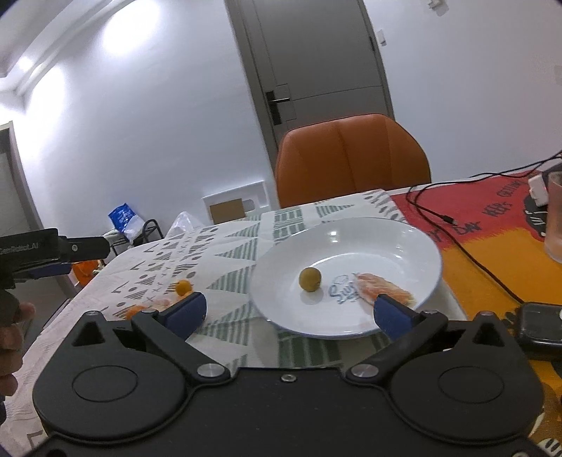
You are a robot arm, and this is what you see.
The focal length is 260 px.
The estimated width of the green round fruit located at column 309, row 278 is 1.0 inches.
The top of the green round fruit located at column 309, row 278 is 1.1 inches above the tabletop.
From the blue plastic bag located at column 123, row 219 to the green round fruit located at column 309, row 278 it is 77.3 inches.
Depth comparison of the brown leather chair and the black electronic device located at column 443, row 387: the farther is the brown leather chair.
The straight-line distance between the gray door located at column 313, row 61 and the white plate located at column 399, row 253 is 62.8 inches.
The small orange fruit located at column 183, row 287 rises 0.6 inches from the tabletop.
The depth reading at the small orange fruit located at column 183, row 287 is 13.7 inches.
